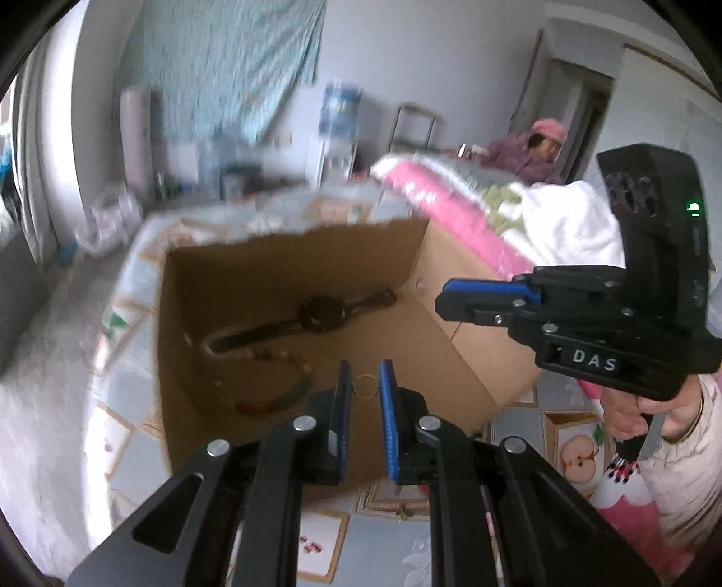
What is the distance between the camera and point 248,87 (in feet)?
3.92

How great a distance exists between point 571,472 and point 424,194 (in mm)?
644

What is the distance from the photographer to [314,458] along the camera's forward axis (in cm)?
6.8

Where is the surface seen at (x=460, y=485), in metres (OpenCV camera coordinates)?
(0.023, 0.043, 0.053)

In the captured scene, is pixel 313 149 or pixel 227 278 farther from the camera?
pixel 313 149

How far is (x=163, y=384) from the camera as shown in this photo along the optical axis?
119 mm

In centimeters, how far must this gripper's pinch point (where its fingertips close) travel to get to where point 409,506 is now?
14.4

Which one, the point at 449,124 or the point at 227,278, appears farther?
the point at 449,124

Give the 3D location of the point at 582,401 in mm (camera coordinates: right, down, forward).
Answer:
(297, 131, 270)

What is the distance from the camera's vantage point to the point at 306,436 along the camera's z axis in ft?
0.24

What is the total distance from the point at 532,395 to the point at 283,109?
189.6 cm

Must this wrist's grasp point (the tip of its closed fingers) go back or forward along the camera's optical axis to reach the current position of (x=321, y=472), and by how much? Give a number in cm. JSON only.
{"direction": "back", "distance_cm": 6.6}

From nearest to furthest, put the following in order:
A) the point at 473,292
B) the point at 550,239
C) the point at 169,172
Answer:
the point at 473,292
the point at 550,239
the point at 169,172

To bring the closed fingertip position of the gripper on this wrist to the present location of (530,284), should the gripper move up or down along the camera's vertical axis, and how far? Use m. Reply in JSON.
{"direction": "up", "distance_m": 0.046}

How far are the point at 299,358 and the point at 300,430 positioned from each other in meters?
0.20

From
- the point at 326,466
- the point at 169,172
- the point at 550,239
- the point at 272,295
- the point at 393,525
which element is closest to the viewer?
the point at 326,466

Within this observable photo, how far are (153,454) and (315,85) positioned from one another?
6.378 feet

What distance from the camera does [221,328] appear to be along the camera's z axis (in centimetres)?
26.1

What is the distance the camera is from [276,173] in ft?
5.61

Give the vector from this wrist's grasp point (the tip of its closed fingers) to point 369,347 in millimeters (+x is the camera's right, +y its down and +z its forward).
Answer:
(9, 11, 165)

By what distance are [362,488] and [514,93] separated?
2913 millimetres

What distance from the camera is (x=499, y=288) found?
0.455ft

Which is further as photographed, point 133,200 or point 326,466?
point 133,200

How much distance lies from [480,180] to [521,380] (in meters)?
0.63

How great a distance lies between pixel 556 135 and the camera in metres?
1.04

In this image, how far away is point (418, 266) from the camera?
348mm

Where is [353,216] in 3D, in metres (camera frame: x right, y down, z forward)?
(-0.016, -0.169, 0.517)
